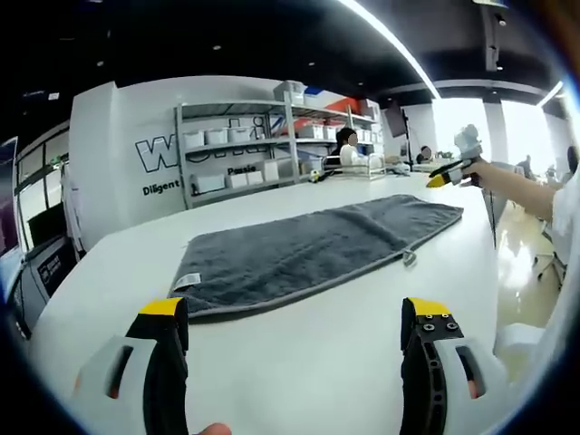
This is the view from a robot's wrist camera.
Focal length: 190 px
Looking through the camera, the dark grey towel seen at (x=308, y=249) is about 33.3 centimetres away.
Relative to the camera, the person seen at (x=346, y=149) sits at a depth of 130.6 centimetres.
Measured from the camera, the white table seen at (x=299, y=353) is 14.2 centimetres away.
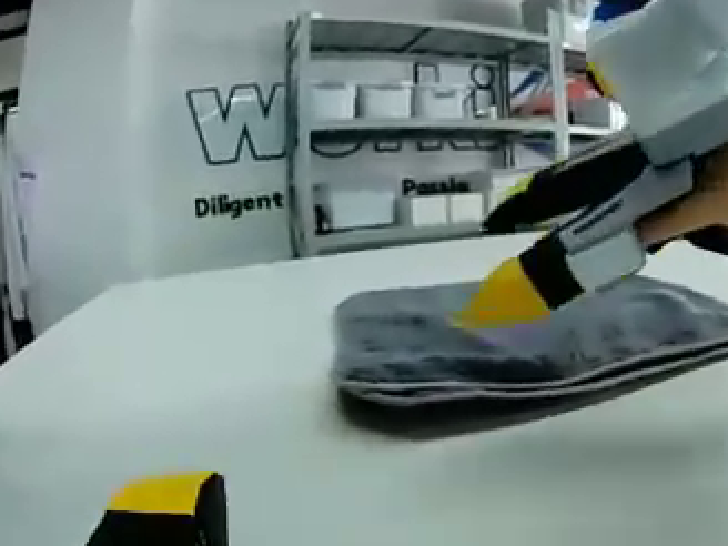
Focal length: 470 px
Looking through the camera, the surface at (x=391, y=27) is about 231.4 centimetres away.
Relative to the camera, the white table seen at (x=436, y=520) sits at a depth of 17.2 centimetres.
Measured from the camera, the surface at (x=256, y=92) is 262.1 centimetres away.
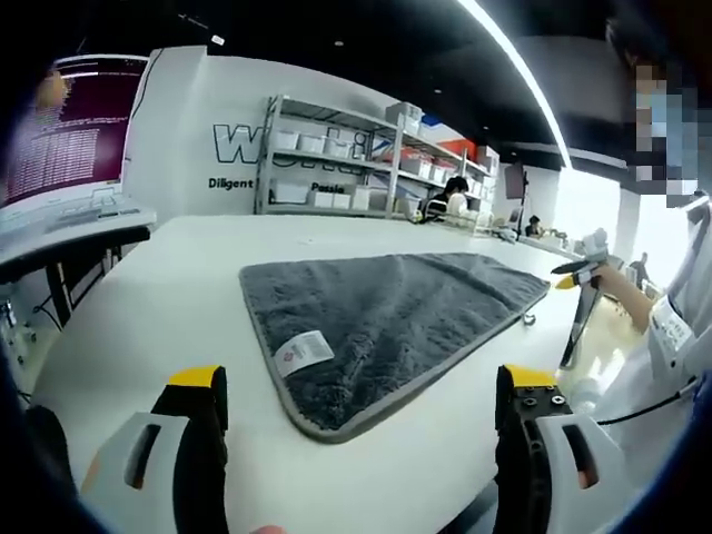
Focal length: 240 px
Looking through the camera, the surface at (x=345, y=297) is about 30.9 centimetres away.
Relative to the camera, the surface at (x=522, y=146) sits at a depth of 405.7 centimetres.
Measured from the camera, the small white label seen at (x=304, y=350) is 18.3 centimetres away.
